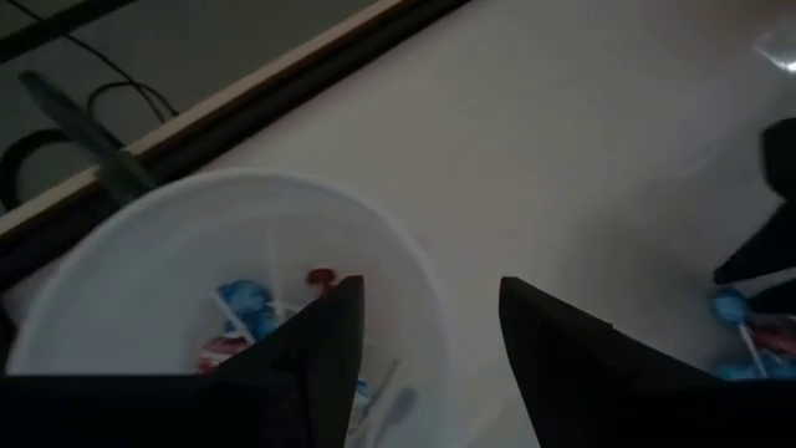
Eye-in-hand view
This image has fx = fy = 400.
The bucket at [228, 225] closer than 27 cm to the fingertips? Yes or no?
yes

